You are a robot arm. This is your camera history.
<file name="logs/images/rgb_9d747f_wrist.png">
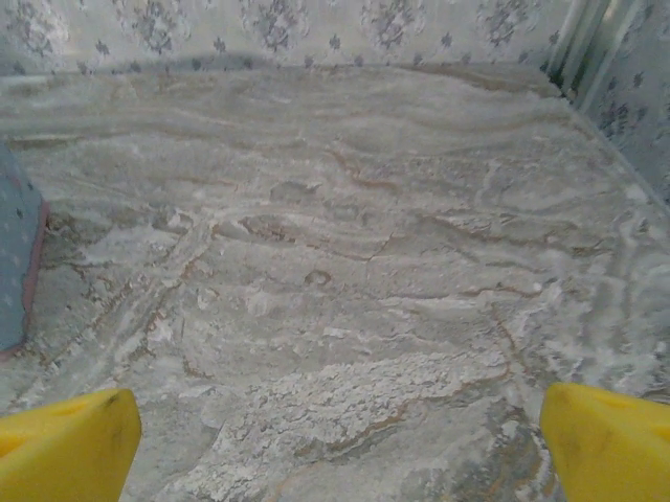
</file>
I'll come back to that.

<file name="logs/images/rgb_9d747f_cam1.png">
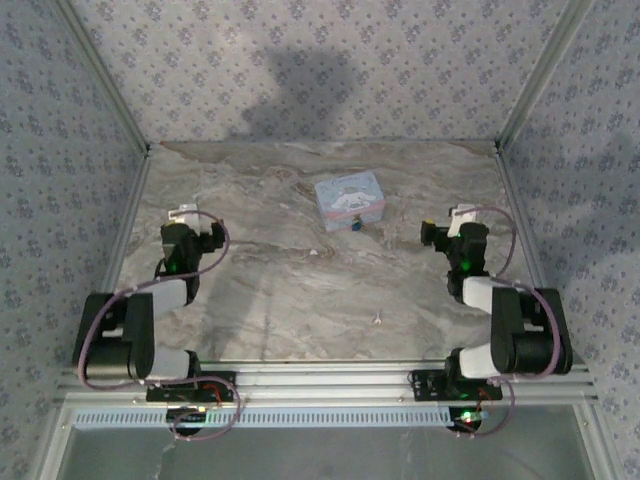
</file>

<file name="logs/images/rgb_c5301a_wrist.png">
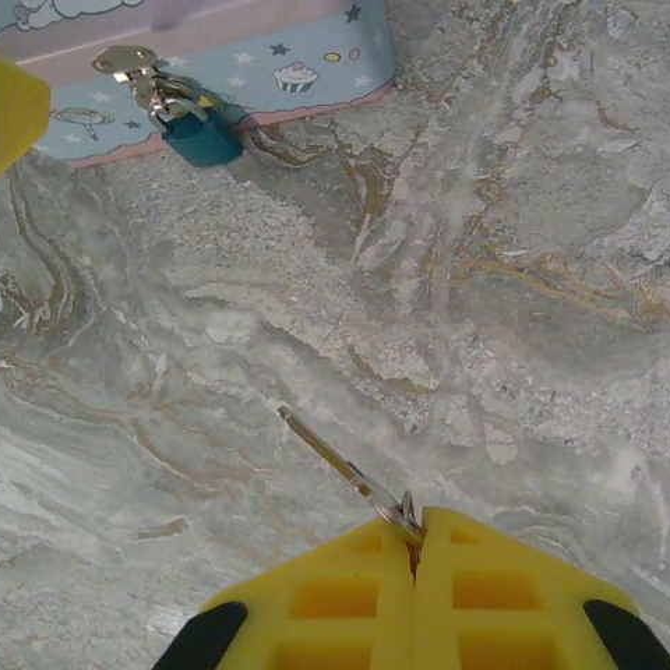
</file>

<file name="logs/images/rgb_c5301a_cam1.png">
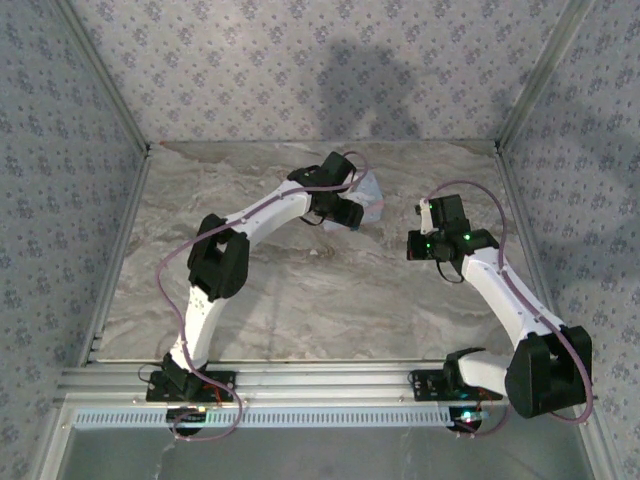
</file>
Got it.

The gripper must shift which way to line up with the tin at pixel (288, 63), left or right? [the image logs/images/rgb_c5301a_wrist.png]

Left

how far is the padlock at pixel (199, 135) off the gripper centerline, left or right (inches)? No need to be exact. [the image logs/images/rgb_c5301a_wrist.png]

3 in left

